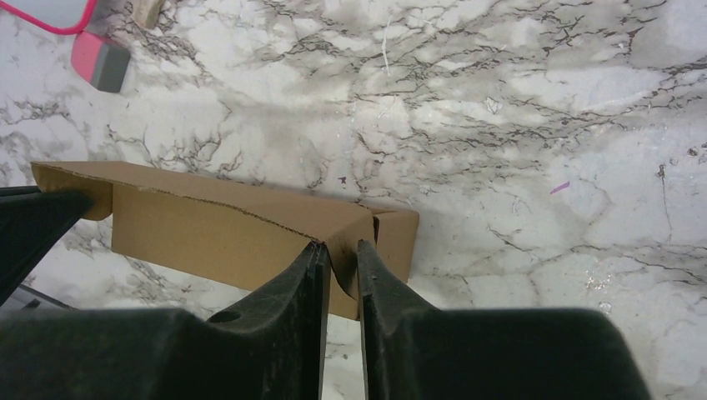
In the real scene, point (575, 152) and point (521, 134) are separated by 3.2 centimetres, point to point.
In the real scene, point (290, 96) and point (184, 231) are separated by 13.2 centimetres, point to point.
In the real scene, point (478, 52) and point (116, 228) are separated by 25.6 centimetres, point to point.
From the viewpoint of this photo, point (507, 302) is 23.8 centimetres away.
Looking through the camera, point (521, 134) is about 22.3 centimetres away.
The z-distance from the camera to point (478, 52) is 22.7 centimetres.
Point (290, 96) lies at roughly 28.1 centimetres from the camera.
